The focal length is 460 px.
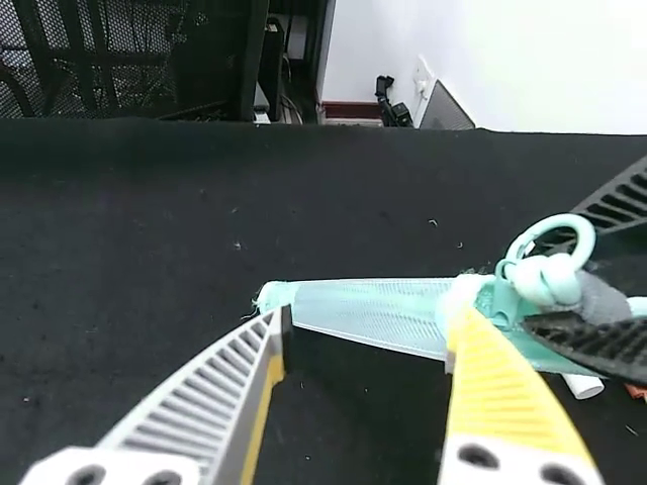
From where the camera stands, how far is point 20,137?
438mm

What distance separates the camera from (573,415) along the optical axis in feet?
1.046

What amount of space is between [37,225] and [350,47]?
5.731ft

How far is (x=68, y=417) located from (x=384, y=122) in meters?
1.694

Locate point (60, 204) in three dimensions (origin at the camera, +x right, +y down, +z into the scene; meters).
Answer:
(-0.212, -0.027, 0.388)

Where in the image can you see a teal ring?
(546, 254)

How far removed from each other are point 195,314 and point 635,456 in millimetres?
315

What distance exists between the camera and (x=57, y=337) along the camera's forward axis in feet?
1.006

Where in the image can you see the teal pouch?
(354,308)

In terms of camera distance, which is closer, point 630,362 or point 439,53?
point 630,362

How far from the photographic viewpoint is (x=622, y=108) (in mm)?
872

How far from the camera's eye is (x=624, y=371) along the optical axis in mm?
110

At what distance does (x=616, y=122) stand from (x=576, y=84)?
0.468 ft

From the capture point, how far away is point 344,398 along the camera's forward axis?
11.90 inches

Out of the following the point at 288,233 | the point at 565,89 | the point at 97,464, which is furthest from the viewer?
the point at 565,89

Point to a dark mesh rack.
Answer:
(122, 56)

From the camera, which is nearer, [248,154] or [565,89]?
[248,154]

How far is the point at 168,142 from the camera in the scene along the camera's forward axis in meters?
0.460

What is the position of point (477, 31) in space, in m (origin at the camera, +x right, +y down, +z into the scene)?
(0.477, -0.593, 1.333)

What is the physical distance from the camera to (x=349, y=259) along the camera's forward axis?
386mm
